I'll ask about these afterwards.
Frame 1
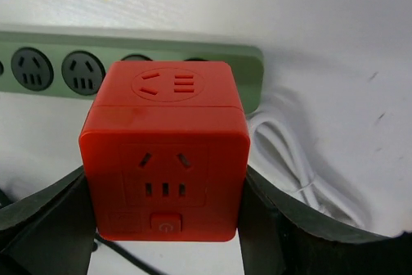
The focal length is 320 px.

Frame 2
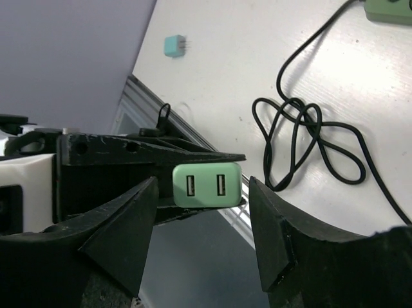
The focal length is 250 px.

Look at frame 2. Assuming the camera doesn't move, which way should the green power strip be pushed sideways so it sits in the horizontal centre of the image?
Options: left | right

left

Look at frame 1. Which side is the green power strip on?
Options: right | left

left

